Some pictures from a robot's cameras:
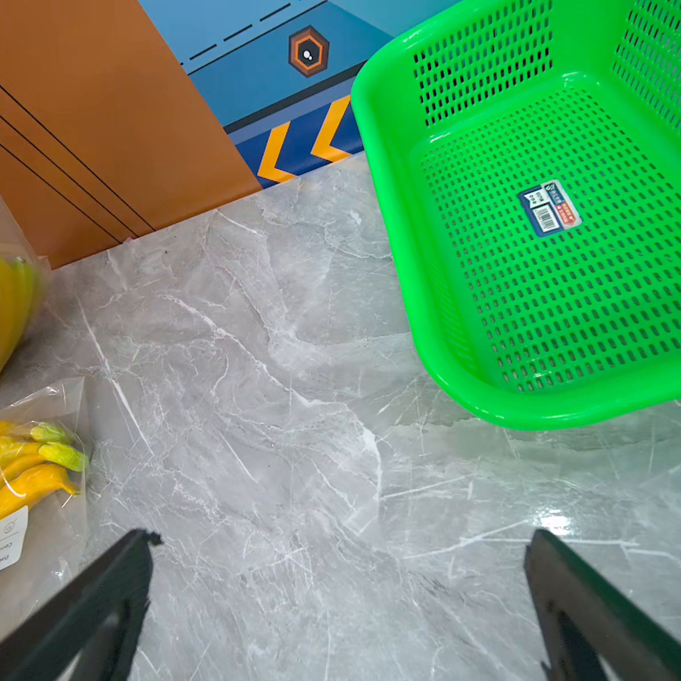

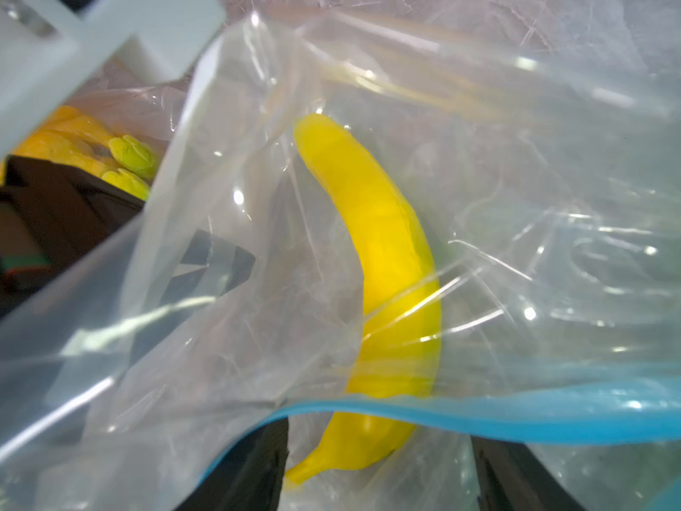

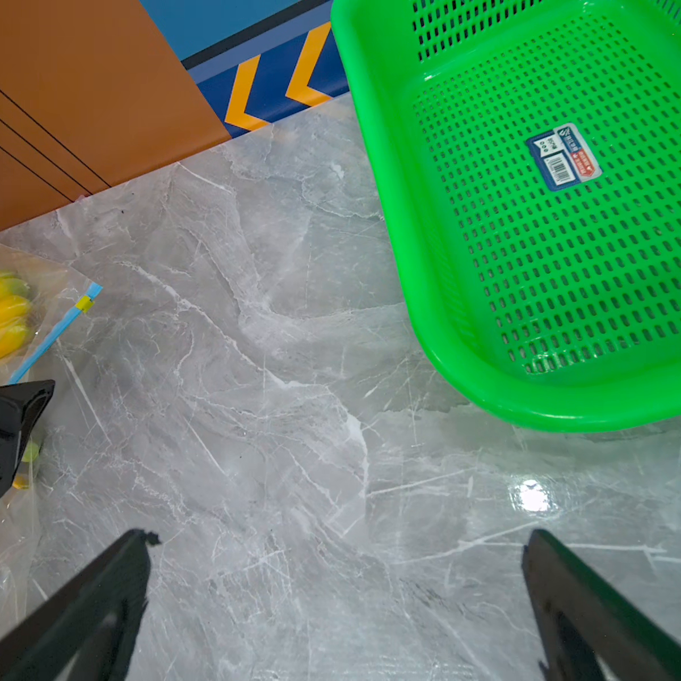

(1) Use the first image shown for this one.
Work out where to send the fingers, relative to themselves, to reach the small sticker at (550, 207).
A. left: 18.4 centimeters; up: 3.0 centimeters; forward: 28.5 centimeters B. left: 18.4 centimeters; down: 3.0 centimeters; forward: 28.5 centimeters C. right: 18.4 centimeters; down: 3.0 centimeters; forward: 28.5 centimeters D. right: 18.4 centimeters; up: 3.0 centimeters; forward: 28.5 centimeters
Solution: D. right: 18.4 centimeters; up: 3.0 centimeters; forward: 28.5 centimeters
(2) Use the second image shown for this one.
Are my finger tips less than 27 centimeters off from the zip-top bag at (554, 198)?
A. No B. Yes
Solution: B. Yes
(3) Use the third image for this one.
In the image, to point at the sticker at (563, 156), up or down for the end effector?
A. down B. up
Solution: B. up
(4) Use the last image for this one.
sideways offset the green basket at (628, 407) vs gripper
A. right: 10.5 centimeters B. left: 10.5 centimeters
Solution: A. right: 10.5 centimeters
